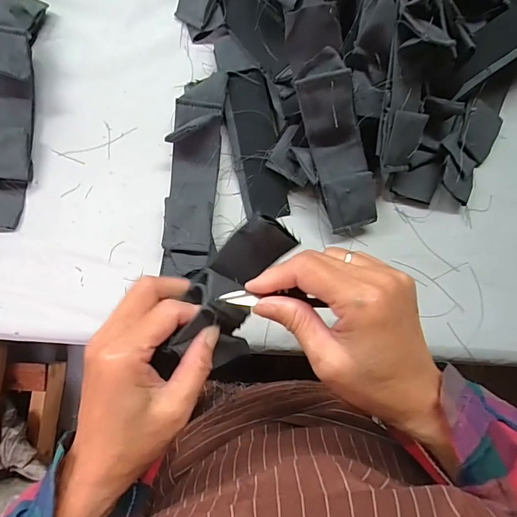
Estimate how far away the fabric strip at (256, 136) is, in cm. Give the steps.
Edge pixels: (240, 75), (268, 216)
Physical size ≈ 14.6 cm
Size in pixels = √((268 - 240)² + (216 - 75)²) = 144 px
Focal length ≈ 390 px
Depth = focal length · physical size / size in pixels = 390 · 14.6 / 144 = 39.5 cm
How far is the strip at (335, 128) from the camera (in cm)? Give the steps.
Edge pixels: (319, 52), (358, 229)
Physical size ≈ 16.3 cm
Size in pixels = √((358 - 319)² + (229 - 52)²) = 181 px
Depth = focal length · physical size / size in pixels = 390 · 16.3 / 181 = 35.1 cm
